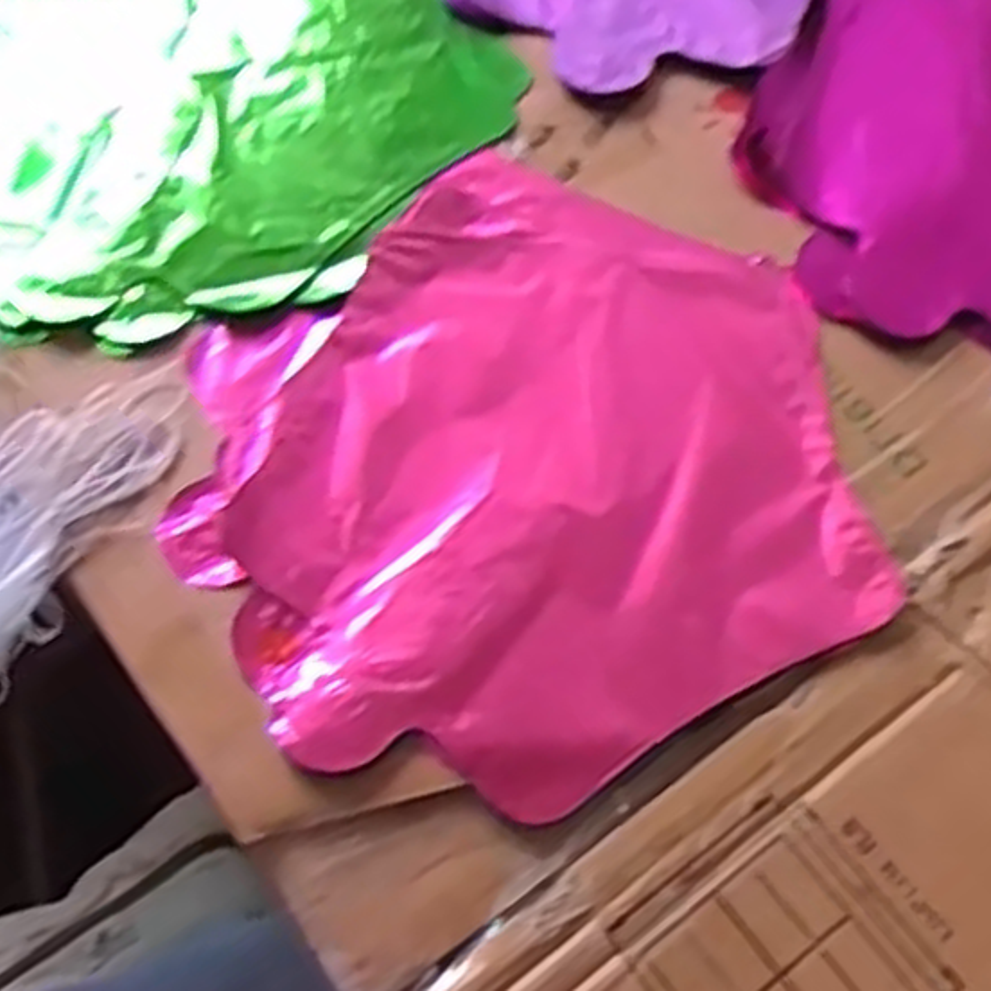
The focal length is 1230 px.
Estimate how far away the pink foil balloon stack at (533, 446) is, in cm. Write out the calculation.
Opposite edges: (234, 655), (809, 308)
Real size ≈ 25.7 cm
Size in pixels = sqrt((809 - 234)^2 + (655 - 308)^2) = 672 px
Depth = focal length * real size / size in pixels = 1230 * 25.7 / 672 = 47.0 cm
